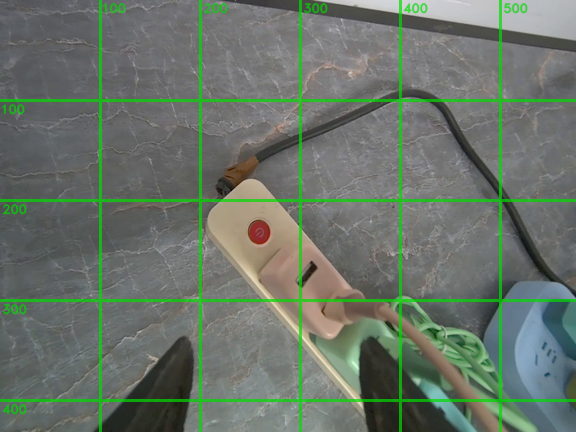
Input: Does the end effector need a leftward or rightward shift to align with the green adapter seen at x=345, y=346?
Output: Right
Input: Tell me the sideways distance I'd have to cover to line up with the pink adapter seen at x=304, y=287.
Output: Right 13 mm
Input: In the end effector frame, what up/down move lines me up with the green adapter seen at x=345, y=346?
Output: Down 28 mm
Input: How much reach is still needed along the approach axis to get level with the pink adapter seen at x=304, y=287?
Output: 32 mm
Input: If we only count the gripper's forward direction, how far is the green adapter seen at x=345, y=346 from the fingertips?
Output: 20 mm
